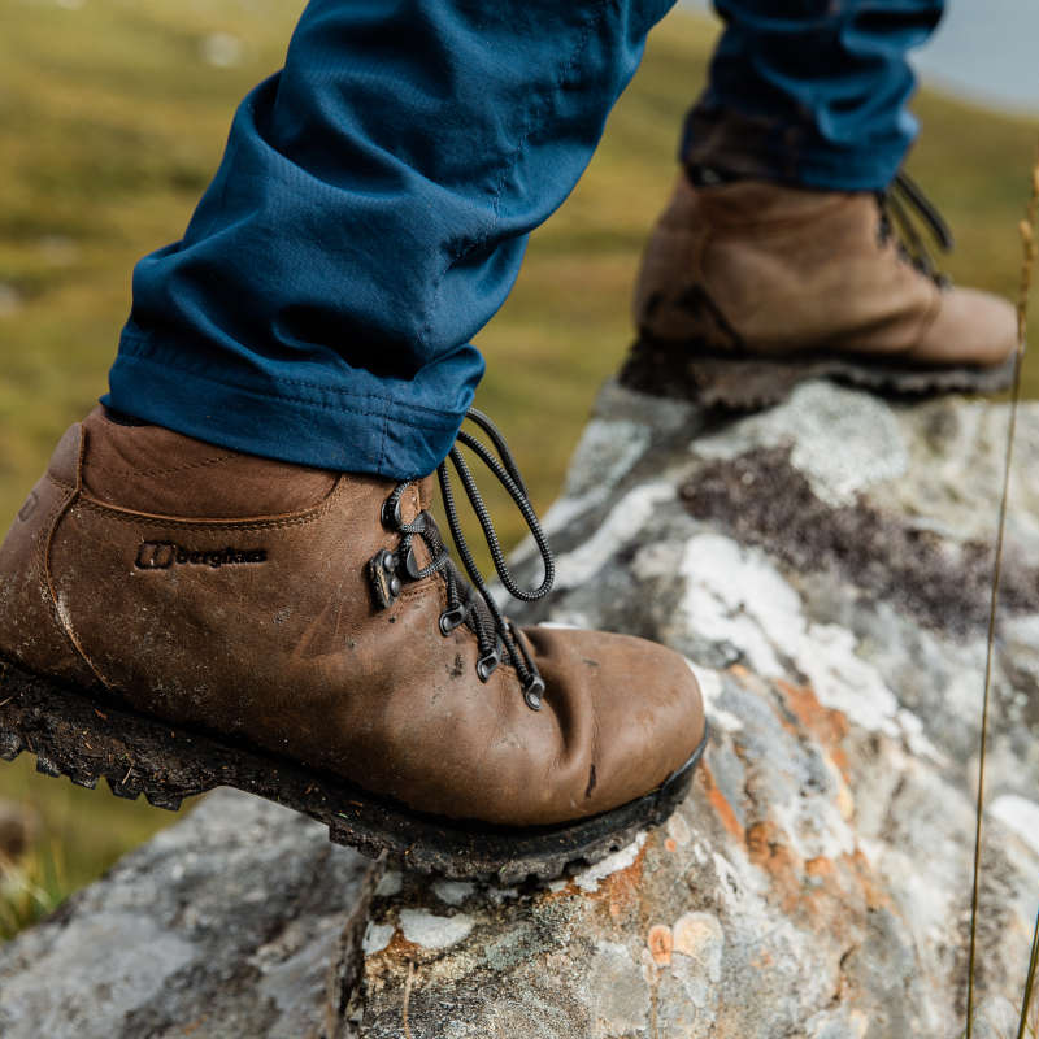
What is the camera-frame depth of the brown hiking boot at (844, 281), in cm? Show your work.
Edge pixels: (633, 289), (1017, 324)
Real size across the line of sight: about 19.4 cm
Size in pixels = sqrt((1017 - 633)^2 + (324 - 289)^2) = 386 px
Focal length: about 2450 px
Distance from the camera = focal length * real size / size in pixels = 2450 * 19.4 / 386 = 123.1 cm
